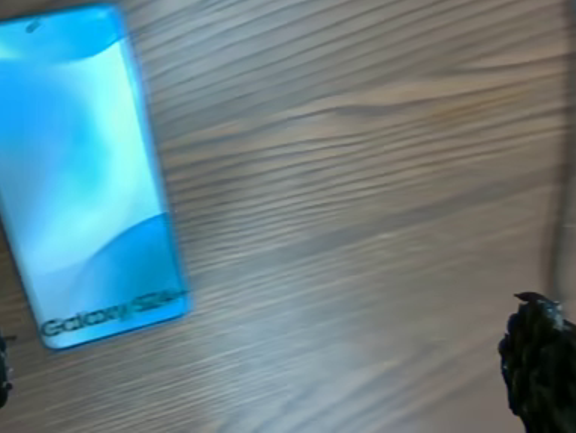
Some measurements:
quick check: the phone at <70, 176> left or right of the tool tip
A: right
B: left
B: left
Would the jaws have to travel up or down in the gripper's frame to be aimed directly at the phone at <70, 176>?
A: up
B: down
B: down
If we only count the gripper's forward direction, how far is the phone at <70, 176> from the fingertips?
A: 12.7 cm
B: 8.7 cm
A: 12.7 cm
